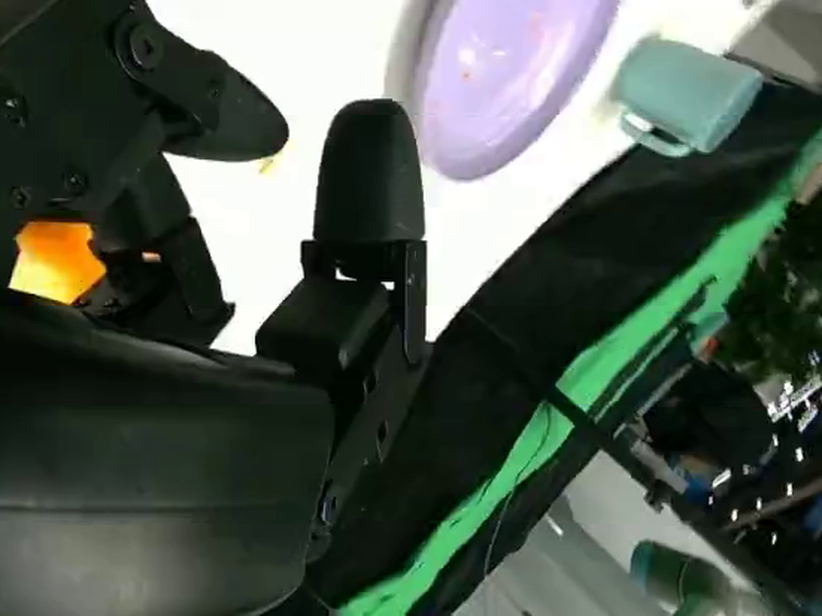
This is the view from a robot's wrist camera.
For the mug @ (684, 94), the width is 12.0 cm.
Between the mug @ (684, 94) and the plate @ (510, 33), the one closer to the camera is the plate.
